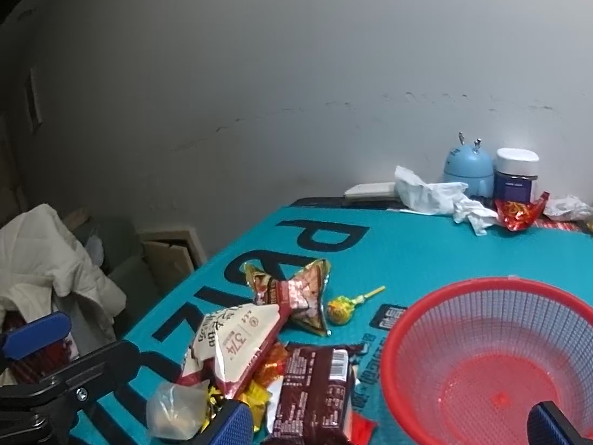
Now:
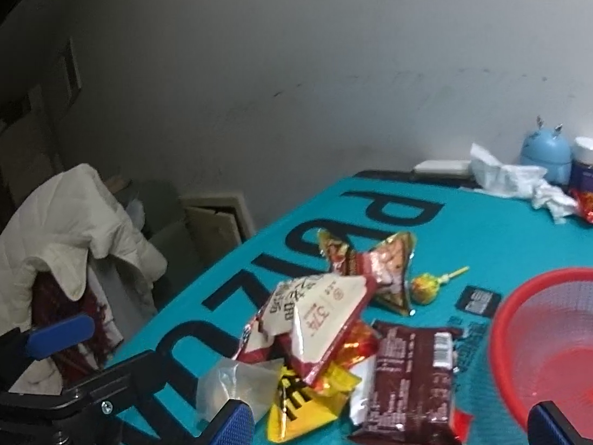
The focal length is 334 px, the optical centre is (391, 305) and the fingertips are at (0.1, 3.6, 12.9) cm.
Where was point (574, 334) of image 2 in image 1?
[482, 342]
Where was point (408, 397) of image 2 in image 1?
[305, 407]
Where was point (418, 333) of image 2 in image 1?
[318, 351]
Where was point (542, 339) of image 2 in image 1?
[448, 349]
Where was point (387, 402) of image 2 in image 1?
[288, 411]
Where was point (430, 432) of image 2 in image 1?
[324, 436]
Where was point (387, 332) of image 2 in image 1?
[293, 352]
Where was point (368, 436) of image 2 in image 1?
[275, 442]
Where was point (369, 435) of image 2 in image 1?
[276, 441]
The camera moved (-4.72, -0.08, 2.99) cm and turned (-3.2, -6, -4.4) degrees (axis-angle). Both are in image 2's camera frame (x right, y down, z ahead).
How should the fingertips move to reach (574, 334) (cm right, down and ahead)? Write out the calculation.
Same point in image 1: (482, 342)
Lens distortion: too large to triangulate
Estimated depth ≈ 25.5 cm
Right of the camera ≈ 15.8 cm
Down from the camera ≈ 2.5 cm
From the fingertips = (right, down, depth) - fingertips = (15.8, 2.5, 25.5) - (0.1, 3.6, 12.9) = (15.7, -1.1, 12.6) cm
Between the fingers? no
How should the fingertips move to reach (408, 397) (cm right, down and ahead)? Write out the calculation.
Same point in image 1: (305, 407)
Lens distortion: too large to triangulate
Estimated depth ≈ 18.1 cm
Right of the camera ≈ 1.0 cm
Down from the camera ≈ 5.2 cm
From the fingertips = (right, down, depth) - fingertips = (1.0, 5.2, 18.1) - (0.1, 3.6, 12.9) = (0.9, 1.6, 5.2) cm
Between the fingers? no
